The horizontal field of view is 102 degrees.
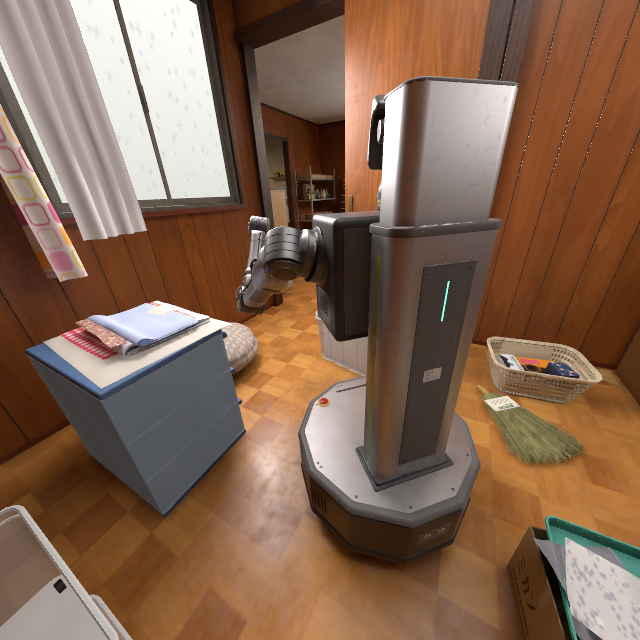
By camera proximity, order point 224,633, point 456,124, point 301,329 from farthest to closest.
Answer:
point 301,329 → point 224,633 → point 456,124

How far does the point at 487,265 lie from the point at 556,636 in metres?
0.74

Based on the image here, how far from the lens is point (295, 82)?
3.58m

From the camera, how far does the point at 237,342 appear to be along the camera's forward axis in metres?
1.55

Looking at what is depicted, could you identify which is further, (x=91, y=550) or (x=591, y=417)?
(x=591, y=417)

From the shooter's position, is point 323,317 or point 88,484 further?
point 88,484

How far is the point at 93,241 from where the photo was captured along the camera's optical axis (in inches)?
50.15

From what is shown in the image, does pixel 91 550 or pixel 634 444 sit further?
pixel 634 444

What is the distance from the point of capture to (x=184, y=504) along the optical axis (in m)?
0.94

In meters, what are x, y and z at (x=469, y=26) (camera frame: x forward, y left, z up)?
(1.219, -0.704, 1.382)

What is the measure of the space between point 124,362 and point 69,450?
0.81m

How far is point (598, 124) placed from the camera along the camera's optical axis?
1.17 m

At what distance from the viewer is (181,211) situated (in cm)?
161.0

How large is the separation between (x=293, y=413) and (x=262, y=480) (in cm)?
35.2

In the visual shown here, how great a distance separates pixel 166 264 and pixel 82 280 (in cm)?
42.9

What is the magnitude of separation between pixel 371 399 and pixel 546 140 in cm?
158.6

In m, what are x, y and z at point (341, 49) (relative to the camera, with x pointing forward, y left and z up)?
(2.816, -0.234, 2.943)

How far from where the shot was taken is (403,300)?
486 mm

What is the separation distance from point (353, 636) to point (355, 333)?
2.483 feet

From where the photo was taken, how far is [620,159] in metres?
1.18

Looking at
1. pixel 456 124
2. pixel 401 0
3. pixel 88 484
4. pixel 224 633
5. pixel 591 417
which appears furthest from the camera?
pixel 401 0

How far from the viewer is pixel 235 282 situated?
213.1 cm

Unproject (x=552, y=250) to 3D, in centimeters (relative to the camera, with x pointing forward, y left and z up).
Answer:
(142.4, -128.0, 38.2)
